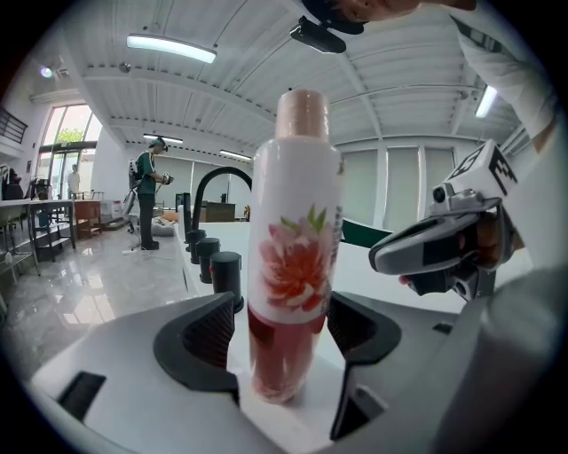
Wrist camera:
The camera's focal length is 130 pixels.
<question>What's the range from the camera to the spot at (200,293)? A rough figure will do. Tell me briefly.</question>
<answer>The camera sees the spot at (200,293) at a depth of 0.21 metres.</answer>
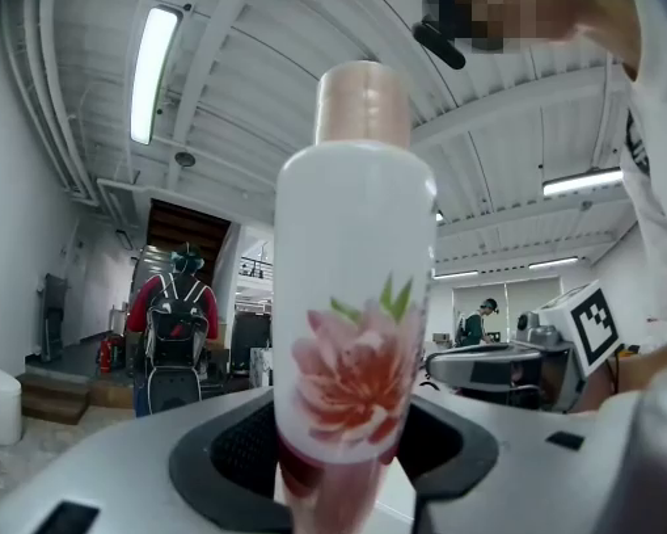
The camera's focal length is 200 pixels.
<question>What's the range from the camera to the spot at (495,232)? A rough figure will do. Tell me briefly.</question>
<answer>The camera sees the spot at (495,232) at a depth of 3.20 metres.</answer>
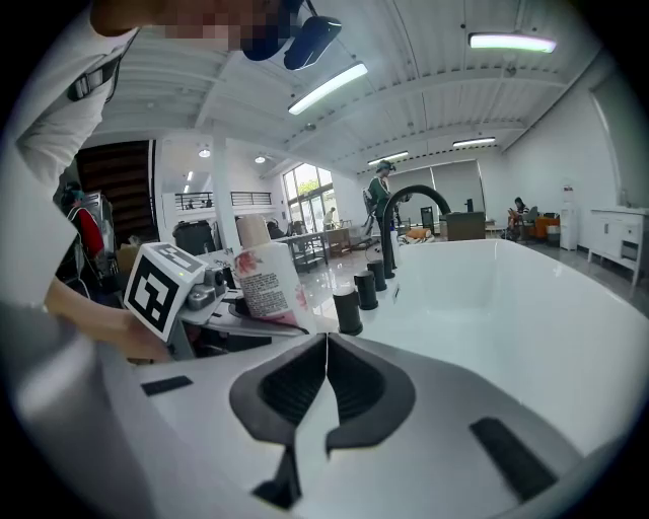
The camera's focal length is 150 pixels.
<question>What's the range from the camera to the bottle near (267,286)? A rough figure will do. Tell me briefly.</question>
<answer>The camera sees the bottle near (267,286) at a depth of 0.14 metres.</answer>
